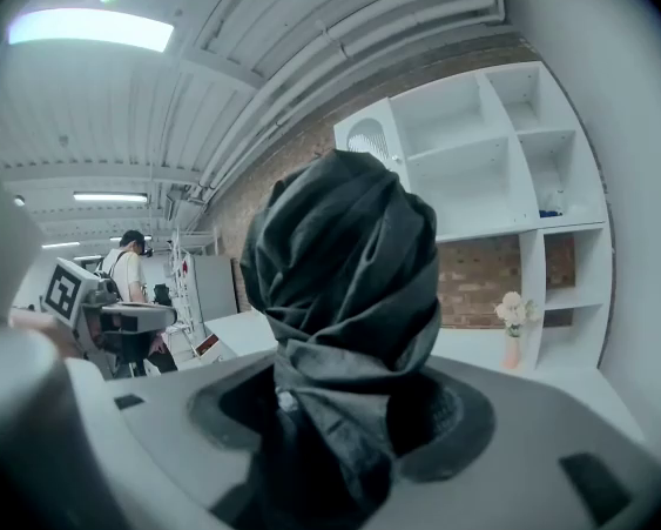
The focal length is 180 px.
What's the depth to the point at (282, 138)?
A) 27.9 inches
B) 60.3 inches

B

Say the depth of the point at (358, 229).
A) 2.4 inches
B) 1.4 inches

A

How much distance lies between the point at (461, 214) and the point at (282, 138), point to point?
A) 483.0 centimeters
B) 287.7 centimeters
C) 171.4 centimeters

C

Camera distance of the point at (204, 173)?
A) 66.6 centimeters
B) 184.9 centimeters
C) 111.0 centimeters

B

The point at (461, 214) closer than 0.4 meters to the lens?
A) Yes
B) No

B

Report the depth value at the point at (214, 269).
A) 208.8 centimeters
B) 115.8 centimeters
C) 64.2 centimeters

A

